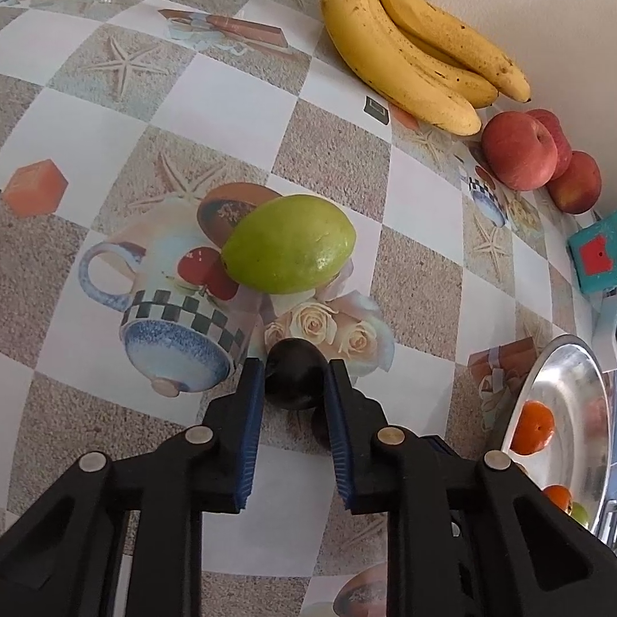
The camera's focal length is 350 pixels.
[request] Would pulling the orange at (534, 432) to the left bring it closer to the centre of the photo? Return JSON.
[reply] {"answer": "yes"}
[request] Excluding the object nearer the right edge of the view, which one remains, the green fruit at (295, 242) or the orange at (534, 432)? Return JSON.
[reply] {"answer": "the green fruit"}
